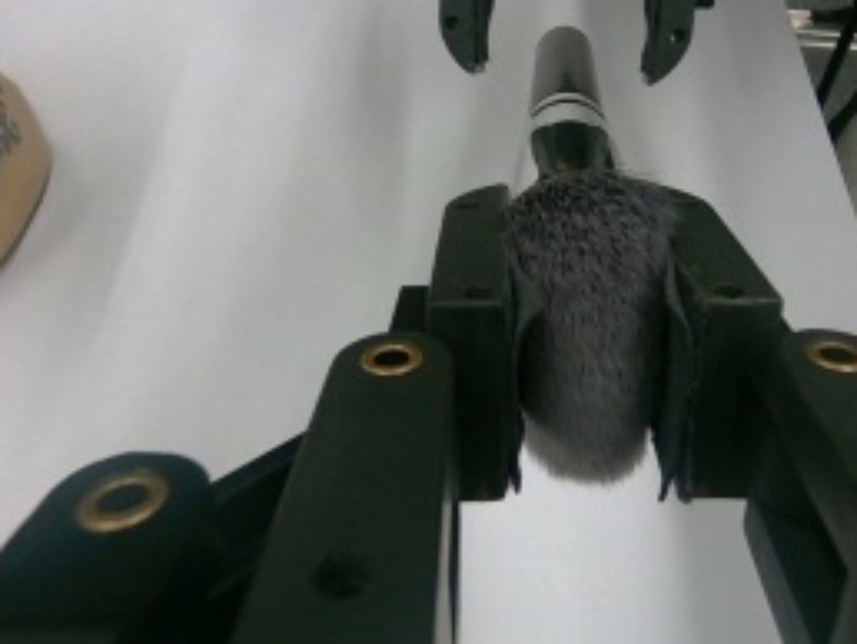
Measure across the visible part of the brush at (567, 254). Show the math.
Actual size ≈ 2.1 cm
Endpoints: (511, 248), (666, 265)
Size in the image = √((666 − 511)² + (265 − 248)²) = 156 px
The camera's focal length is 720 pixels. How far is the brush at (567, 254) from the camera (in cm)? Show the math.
Depth = focal length × actual size / size in the image = 720 × 2.1 / 156 = 9.7 cm
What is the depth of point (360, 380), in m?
0.07
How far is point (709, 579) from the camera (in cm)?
19.1
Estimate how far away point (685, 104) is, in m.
0.29
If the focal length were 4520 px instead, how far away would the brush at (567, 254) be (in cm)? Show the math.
Depth = focal length × actual size / size in the image = 4520 × 2.1 / 156 = 60.8 cm
